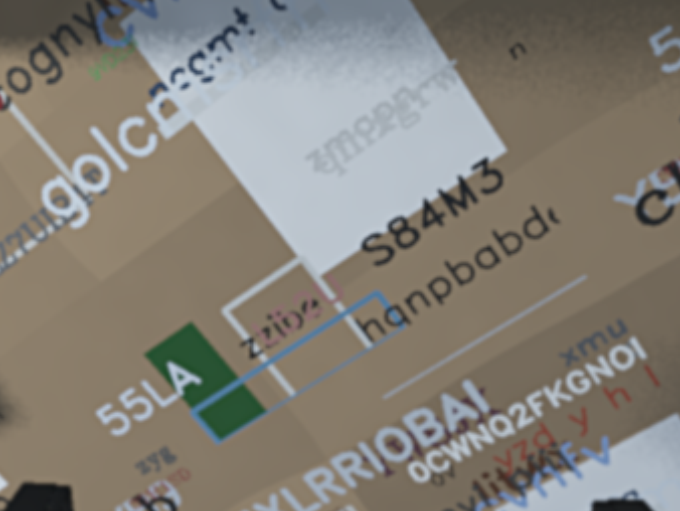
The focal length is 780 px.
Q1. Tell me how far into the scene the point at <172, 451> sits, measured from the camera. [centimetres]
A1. 20.8

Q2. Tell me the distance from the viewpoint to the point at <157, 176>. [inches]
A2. 7.2

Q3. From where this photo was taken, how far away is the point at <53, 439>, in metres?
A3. 0.204

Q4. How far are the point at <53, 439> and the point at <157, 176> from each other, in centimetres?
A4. 8.1

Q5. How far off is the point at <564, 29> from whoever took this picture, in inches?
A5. 7.0

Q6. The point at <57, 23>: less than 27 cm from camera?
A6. Yep

